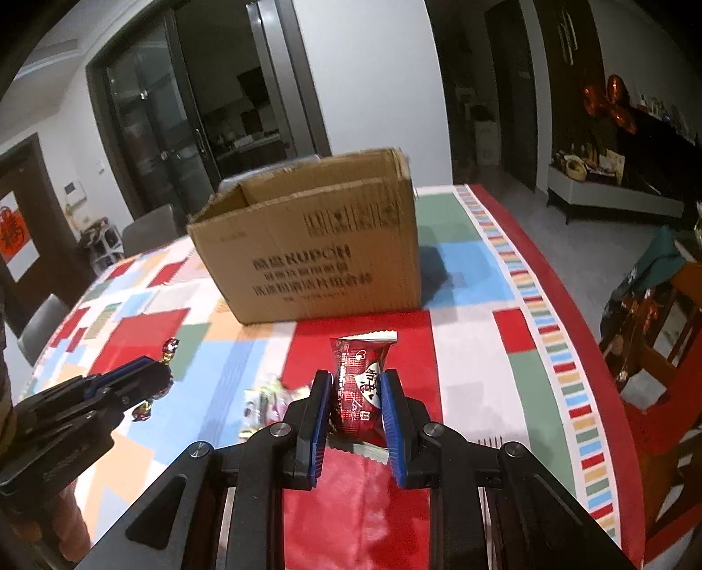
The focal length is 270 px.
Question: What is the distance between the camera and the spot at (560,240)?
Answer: 59.9 inches

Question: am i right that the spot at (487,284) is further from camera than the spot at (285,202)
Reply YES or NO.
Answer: YES

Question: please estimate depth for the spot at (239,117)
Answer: 123.7 inches

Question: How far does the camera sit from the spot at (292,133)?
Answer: 56.1 inches

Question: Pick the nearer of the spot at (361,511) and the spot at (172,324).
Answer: the spot at (361,511)

